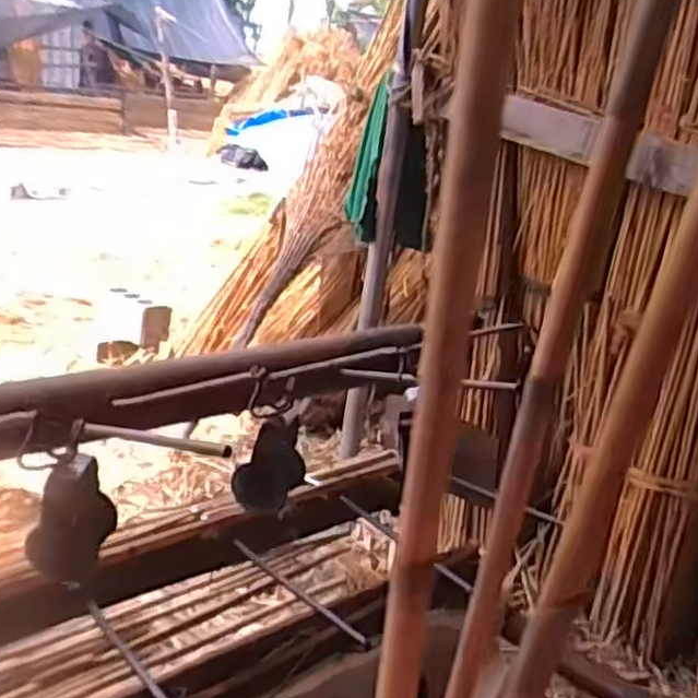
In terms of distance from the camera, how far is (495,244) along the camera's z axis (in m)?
1.994

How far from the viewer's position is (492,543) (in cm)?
214.4

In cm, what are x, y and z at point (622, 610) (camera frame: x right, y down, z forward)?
(70.3, 67.2, 197.7)

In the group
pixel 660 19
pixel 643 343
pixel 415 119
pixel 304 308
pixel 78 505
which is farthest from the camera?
pixel 304 308

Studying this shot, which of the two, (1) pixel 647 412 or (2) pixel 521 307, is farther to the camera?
(2) pixel 521 307

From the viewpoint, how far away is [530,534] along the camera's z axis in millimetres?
2113

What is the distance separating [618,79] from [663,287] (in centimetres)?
46.5

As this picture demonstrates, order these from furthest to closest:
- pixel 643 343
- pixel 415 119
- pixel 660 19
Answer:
pixel 415 119
pixel 643 343
pixel 660 19

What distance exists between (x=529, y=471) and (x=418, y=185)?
847mm

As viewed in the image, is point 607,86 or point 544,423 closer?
point 607,86

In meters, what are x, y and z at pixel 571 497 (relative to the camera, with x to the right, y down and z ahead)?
(0.591, 0.394, 2.036)

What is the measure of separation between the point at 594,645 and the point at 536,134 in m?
1.305

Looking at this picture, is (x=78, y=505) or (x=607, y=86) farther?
(x=607, y=86)

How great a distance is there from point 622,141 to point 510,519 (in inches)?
41.19

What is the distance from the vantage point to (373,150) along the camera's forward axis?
2.225 m

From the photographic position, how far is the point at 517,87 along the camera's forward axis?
6.111 feet

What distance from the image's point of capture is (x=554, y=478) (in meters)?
2.066

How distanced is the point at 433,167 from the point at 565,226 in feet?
1.390

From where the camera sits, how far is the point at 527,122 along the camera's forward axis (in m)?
1.877

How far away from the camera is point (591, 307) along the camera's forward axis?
1.864 metres

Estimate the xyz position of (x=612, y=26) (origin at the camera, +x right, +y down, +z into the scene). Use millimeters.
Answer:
(566, -693, 1655)

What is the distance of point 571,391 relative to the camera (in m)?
1.969

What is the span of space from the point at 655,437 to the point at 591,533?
32.9cm
